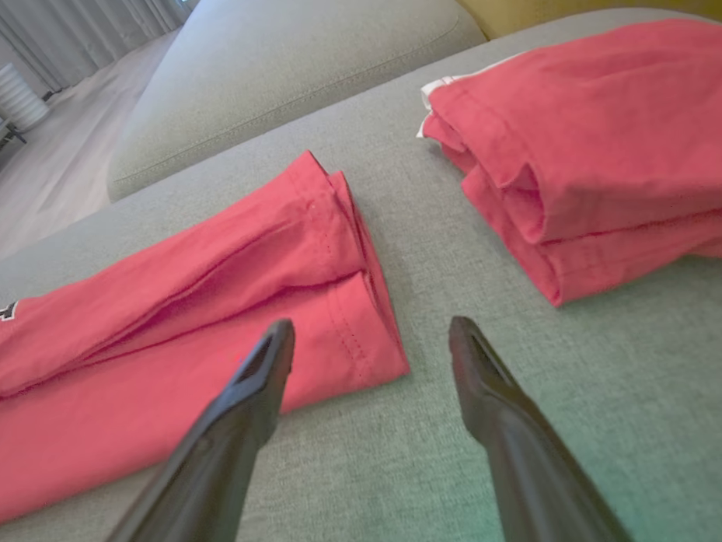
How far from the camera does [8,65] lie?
2.501m

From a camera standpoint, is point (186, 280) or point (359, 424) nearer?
point (359, 424)

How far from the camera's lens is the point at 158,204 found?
0.304 m

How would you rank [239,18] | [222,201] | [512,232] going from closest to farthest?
[512,232] → [222,201] → [239,18]

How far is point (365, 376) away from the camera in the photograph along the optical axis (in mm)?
137

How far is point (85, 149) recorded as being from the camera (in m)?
1.853

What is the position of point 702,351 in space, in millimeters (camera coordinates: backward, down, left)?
(-117, 26, -110)

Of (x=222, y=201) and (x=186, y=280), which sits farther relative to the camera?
(x=222, y=201)

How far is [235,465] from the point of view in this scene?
67 millimetres

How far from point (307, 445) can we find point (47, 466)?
0.117 m

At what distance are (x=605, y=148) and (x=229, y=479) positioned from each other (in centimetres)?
14.4

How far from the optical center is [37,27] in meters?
2.904

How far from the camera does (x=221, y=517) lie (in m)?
0.061

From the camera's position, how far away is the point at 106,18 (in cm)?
296.3

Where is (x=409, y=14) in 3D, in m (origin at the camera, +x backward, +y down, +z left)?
(-0.478, -0.309, -0.059)

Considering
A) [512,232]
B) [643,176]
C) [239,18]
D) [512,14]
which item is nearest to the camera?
[643,176]

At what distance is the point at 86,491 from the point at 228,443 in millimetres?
138

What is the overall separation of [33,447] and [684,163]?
0.280 metres

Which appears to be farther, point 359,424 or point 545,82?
point 545,82

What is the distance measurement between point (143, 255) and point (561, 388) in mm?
212

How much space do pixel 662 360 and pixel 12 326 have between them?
302 millimetres

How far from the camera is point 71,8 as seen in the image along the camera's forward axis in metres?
2.876

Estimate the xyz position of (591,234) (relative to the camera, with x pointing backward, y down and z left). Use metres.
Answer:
(-0.129, -0.012, -0.079)
